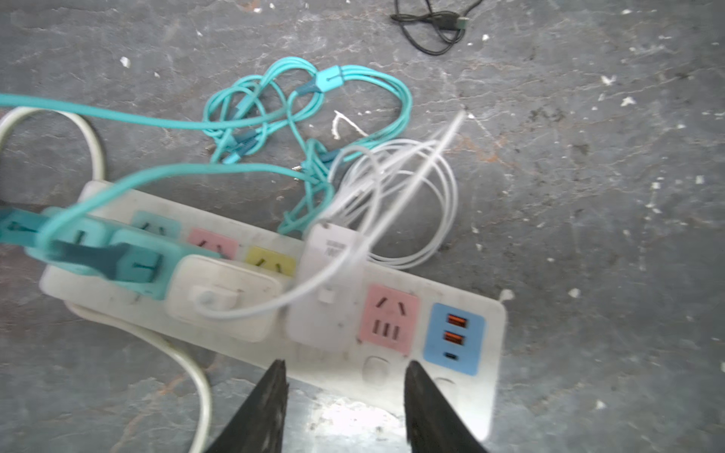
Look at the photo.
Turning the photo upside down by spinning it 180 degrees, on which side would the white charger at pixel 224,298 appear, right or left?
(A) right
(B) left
(A)
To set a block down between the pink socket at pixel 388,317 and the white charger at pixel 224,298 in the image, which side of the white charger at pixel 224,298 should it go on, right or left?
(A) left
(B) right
(B)
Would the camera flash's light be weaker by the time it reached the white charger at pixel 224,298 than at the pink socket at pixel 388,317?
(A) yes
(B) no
(B)
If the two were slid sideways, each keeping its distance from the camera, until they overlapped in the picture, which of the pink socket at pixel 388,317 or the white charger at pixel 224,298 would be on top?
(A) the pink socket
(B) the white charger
(B)
